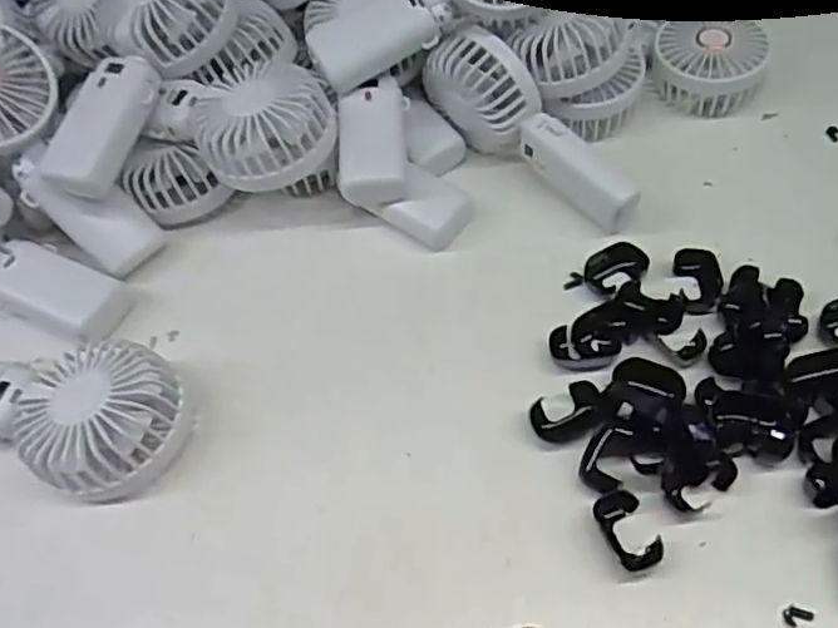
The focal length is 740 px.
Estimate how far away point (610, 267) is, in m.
0.473
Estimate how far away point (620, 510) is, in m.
0.382
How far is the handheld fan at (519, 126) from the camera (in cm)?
50.9
